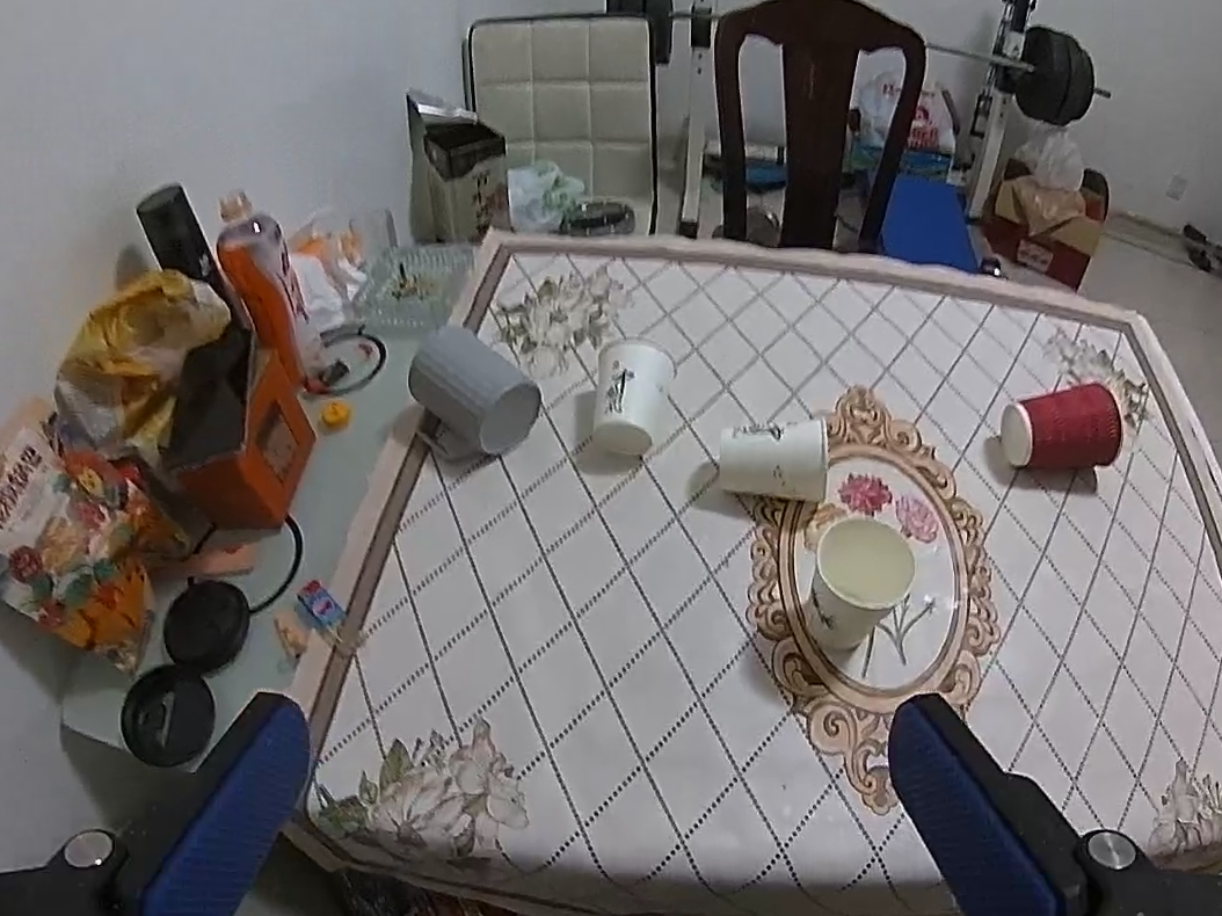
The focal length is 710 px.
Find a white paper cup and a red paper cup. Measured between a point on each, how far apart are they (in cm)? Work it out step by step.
White paper cup: at (631, 423), depth ≈ 61.1 cm
Red paper cup: at (1068, 429), depth ≈ 56.9 cm
Gap in the image plane ≈ 41.9 cm
Depth gap = 61.1 - 56.9 = 4.2 cm
Total distance = sqrt(gap in the image plane^2 + depth gap^2) = sqrt(41.9^2 + 4.2^2) = 42.1 cm
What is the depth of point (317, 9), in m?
0.777
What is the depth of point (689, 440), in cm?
66.2
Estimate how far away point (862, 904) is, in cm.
42.7
